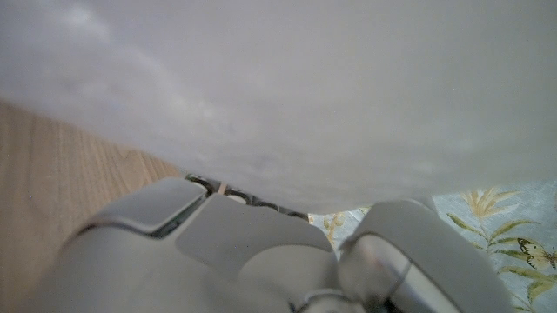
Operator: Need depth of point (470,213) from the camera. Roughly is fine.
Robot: About 40 cm.
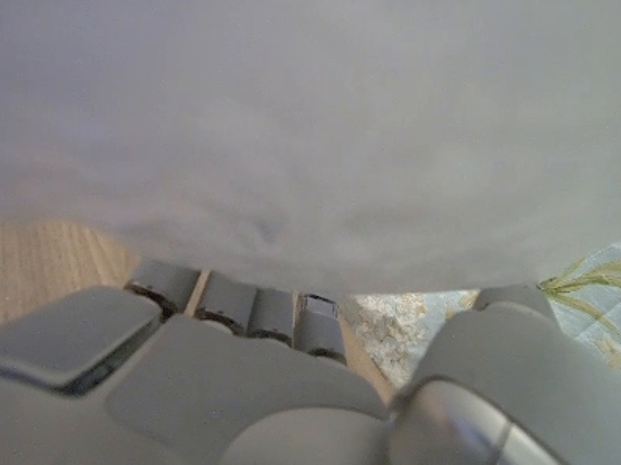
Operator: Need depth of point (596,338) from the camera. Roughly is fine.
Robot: About 38 cm.
